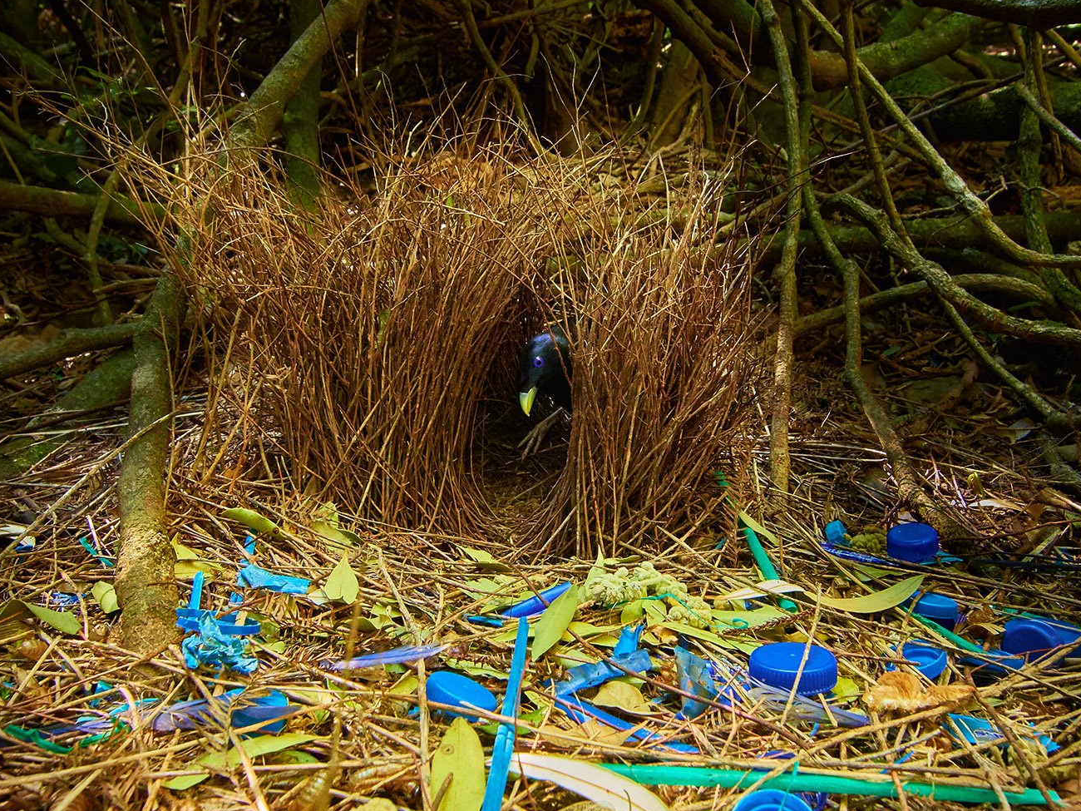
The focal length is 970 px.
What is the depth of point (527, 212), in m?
0.539
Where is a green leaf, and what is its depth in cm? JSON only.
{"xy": [875, 598], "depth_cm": 47.3}
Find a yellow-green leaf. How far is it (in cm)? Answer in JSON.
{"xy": [457, 777], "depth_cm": 34.9}
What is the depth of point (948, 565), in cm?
51.0
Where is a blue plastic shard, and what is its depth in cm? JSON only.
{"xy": [384, 657], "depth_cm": 40.3}
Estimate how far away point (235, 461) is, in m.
0.550
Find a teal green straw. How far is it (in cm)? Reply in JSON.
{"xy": [821, 783], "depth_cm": 35.3}
